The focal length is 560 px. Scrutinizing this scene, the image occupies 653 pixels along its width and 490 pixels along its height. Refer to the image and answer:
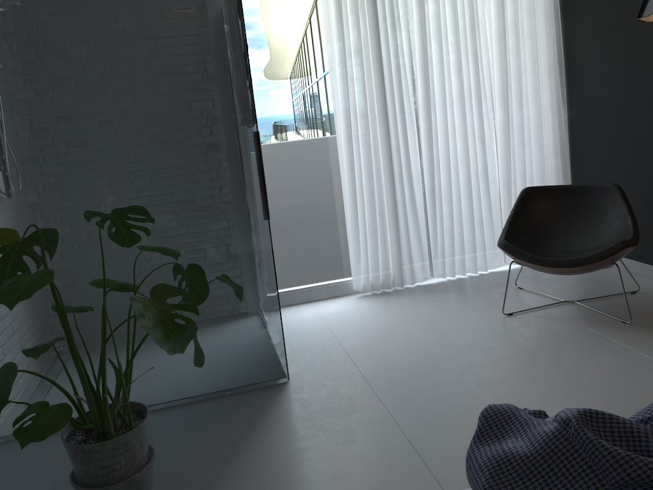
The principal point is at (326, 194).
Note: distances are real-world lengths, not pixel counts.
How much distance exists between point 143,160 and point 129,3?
2.31 ft

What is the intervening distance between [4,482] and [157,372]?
2.37 ft

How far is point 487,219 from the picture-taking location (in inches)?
169

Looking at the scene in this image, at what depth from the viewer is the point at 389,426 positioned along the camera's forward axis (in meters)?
2.34

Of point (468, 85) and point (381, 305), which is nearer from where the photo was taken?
point (381, 305)

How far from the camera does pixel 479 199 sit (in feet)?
13.9

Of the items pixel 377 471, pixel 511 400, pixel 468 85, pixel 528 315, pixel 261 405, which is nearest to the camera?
pixel 377 471

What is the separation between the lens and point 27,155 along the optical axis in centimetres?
249

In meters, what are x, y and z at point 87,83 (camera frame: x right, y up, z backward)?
(-1.07, 0.49, -2.52)

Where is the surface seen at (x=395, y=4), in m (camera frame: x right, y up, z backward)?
(0.49, 1.33, -3.95)

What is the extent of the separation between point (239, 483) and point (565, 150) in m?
3.46

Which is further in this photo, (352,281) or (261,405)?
(352,281)

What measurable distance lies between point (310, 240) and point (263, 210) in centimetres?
140

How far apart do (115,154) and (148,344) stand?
914mm

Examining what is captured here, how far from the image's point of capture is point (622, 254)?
307 cm

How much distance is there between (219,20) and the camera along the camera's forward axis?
8.58ft

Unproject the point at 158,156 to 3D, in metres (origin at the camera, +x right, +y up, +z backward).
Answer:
(-0.78, 0.18, -2.61)

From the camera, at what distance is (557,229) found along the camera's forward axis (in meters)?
3.69

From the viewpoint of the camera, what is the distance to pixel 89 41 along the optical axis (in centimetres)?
250

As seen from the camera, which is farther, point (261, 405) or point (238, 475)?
point (261, 405)

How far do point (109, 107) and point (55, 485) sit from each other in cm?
157

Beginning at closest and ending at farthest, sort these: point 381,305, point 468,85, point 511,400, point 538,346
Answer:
point 511,400, point 538,346, point 381,305, point 468,85

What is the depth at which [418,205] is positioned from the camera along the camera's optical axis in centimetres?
416
